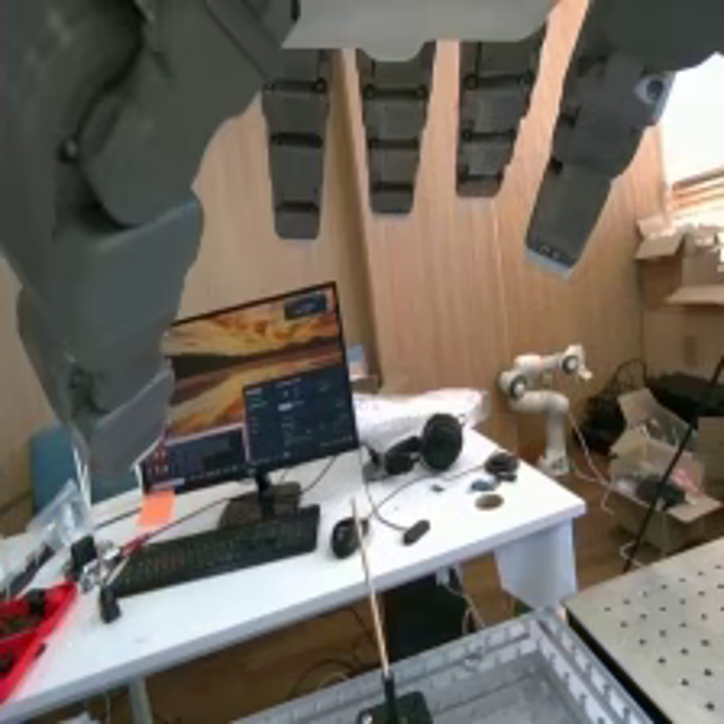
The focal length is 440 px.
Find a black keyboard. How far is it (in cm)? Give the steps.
Pixel: (198, 557)
Endpoints: (117, 575), (319, 527)
Size in the image = sqrt((319 - 117)**2 + (575 - 527)**2) = 208 px
Actual size ~ 43.4 cm
Depth = focal length * actual size / size in the image = 440 * 43.4 / 208 = 91.8 cm
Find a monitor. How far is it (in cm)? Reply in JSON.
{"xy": [266, 386], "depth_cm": 109.8}
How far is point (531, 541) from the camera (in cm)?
84.7
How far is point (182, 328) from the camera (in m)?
1.097
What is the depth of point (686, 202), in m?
2.915
